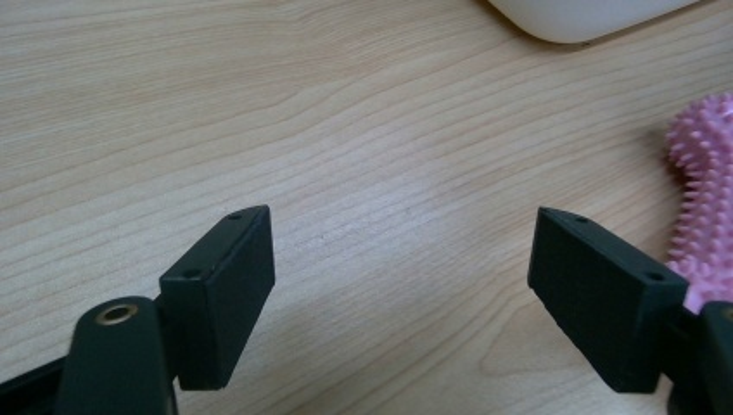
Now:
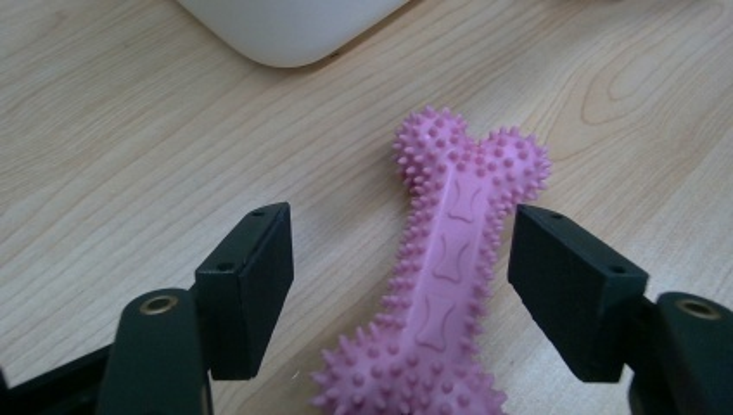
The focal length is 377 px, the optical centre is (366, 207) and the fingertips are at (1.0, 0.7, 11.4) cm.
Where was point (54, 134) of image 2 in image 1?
[338, 43]
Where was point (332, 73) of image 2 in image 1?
[585, 58]
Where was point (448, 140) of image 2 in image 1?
out of view
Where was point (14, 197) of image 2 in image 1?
[305, 83]
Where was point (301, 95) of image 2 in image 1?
[557, 69]
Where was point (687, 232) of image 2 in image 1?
out of view
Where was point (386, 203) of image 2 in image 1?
[644, 176]
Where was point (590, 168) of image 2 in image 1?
out of view
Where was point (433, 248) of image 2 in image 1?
out of view
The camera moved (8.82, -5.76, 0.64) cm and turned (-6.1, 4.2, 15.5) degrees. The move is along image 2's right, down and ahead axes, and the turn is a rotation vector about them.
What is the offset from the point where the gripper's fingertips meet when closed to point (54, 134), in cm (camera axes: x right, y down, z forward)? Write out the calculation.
Match in image 1: (338, 43)
Lens distortion: small
Without the rotation = (338, 43) rotated by (6.1, -4.2, -15.5) degrees = (257, 9)
Shift in x = 257 - 54 = 203 px
Pixels from centre = 257 - 366 = -109 px
Depth = (focal length * move right - pixels from centre * move ahead) / shift = (377 * 8.82 - (-109) * 0.64) / 203 = (3325.14 - (-69.76)) / 203 = 3394.9 / 203 = 16.7 cm
Right of the camera ~ -14.0 cm
Down from the camera ~ -3.3 cm
Offset = (right, down, depth) - fingertips = (-14.0, -3.3, 16.7) - (1.0, 0.7, 11.4) = (-15.0, -4.0, 5.3) cm
Is that point where the fingertips would close? no
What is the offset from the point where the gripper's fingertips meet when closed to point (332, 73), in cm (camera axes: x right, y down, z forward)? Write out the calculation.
Match in image 1: (585, 58)
Lens distortion: small
Without the rotation = (585, 58) rotated by (6.1, -4.2, -15.5) degrees = (508, -36)
Shift in x = 508 - 332 = 176 px
Pixels from centre = 508 - 366 = 142 px
Depth = (focal length * move right - pixels from centre * move ahead) / shift = (377 * 8.82 - 142 * 0.64) / 176 = (3325.14 - 90.88) / 176 = 3234.26 / 176 = 18.4 cm
Right of the camera = (x - centre x) * depth / focal length = (332 - 366) * 18.4 / 377 = -1.7 cm
Down from the camera = (y - centre y) * depth / focal length = (73 - 207) * 18.4 / 377 = -6.5 cm
Offset = (right, down, depth) - fingertips = (-1.7, -6.5, 18.4) - (1.0, 0.7, 11.4) = (-2.7, -7.2, 7.0) cm
Is that point where the fingertips would close? no
